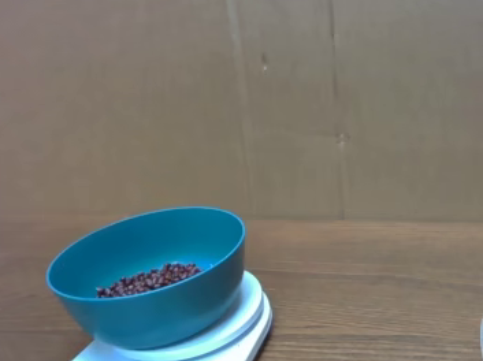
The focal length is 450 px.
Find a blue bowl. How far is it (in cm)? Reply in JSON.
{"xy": [185, 235], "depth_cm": 46.9}
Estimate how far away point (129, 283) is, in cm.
42.6
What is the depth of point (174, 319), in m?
0.336
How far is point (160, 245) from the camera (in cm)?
46.3
